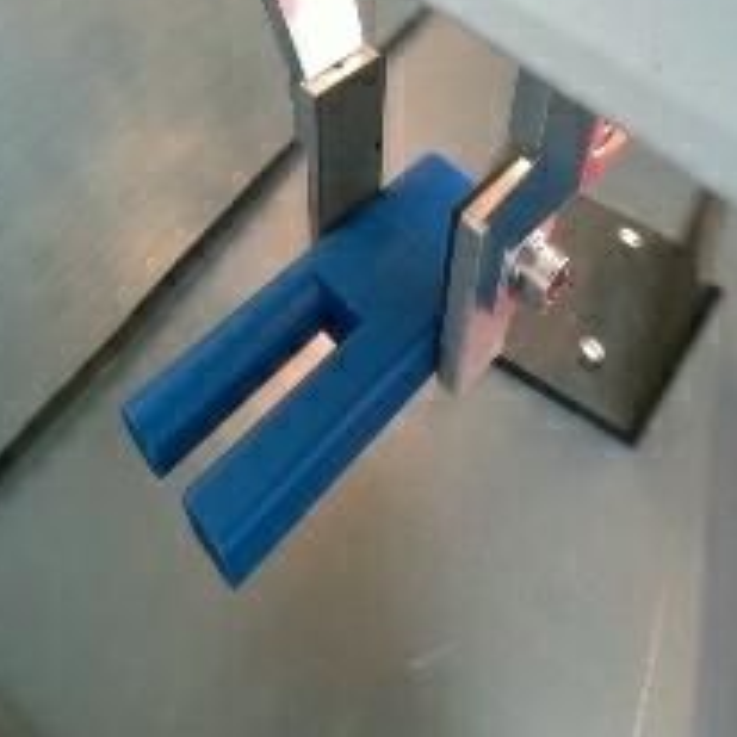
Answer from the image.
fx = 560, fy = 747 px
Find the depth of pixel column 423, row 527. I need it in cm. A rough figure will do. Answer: 23
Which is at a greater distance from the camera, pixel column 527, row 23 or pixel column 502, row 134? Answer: pixel column 502, row 134
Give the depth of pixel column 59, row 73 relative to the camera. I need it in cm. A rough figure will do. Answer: 26
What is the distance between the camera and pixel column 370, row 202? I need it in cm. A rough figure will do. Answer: 16
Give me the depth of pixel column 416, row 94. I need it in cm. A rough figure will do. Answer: 39
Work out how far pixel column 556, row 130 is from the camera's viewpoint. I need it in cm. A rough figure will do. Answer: 11
